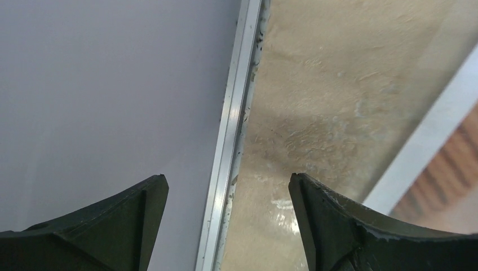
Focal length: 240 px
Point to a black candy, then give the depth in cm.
I can't spot any black candy.
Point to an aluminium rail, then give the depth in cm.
(x=231, y=130), 19.7 cm
